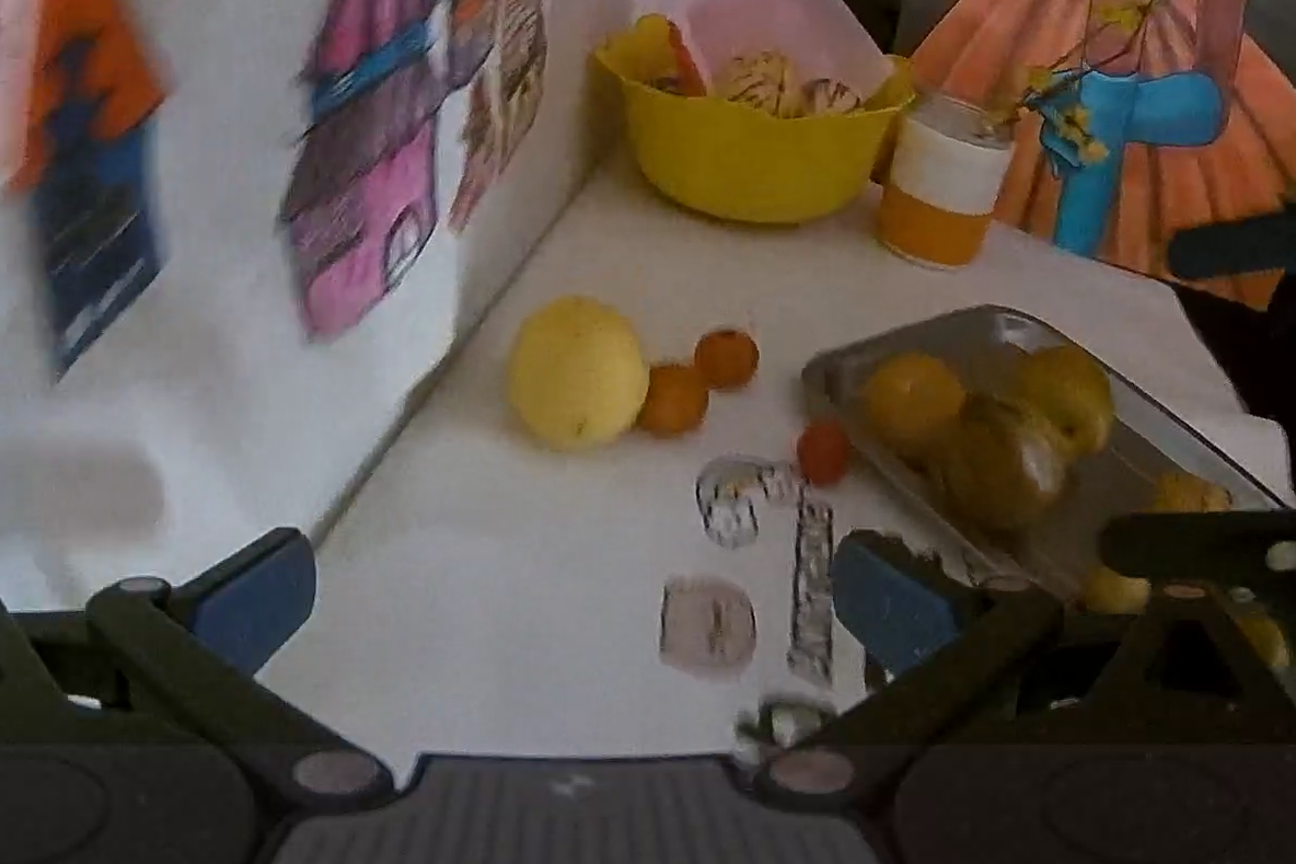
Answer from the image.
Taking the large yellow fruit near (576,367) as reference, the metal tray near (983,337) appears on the right side in the photo.
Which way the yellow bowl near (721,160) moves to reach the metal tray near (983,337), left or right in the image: right.
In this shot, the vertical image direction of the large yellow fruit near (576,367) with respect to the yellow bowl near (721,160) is down.
